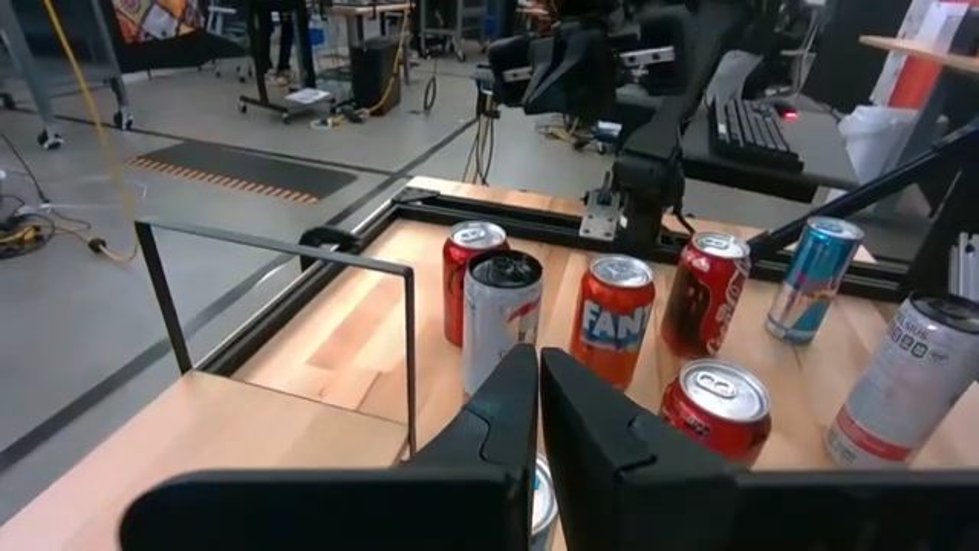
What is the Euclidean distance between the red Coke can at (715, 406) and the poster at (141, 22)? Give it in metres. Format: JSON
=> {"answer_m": 5.885}
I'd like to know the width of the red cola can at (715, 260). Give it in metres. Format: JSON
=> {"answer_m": 0.061}
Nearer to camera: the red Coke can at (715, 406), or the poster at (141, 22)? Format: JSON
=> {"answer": "red Coke can"}
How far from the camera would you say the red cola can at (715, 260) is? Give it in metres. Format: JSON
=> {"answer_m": 0.467}
